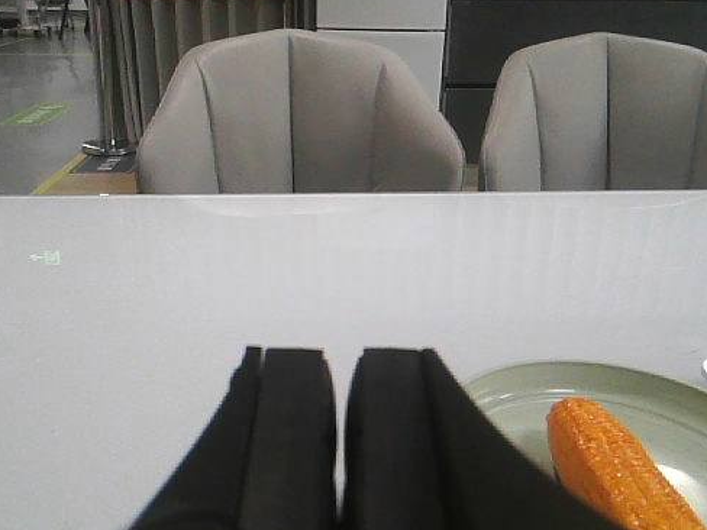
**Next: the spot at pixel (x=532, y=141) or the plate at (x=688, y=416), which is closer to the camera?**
plate at (x=688, y=416)

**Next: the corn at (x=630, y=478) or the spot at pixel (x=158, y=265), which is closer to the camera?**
corn at (x=630, y=478)

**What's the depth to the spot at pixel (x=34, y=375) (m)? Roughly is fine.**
0.49

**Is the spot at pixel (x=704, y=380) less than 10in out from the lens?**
No

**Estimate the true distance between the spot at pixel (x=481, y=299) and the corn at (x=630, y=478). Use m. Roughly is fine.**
0.29

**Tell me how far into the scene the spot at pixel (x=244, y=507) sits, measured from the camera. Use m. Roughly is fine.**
0.08

